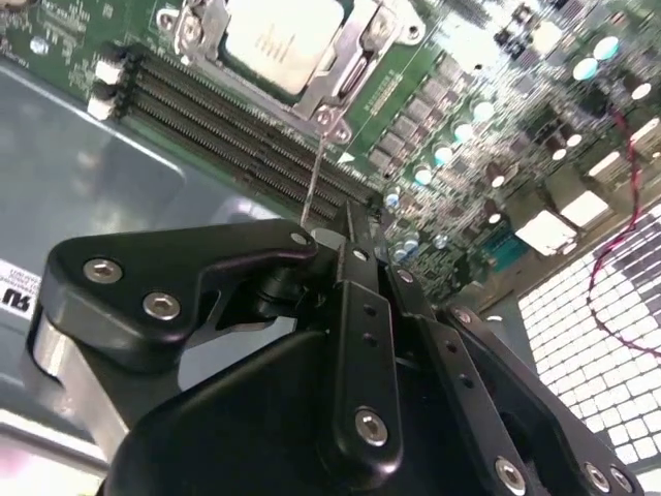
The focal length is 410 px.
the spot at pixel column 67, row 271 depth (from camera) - 67mm
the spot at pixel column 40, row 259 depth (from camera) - 154mm
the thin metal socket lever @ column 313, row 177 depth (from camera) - 221mm
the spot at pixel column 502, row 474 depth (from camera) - 64mm
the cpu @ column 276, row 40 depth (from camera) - 177mm
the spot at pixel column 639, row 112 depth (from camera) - 175mm
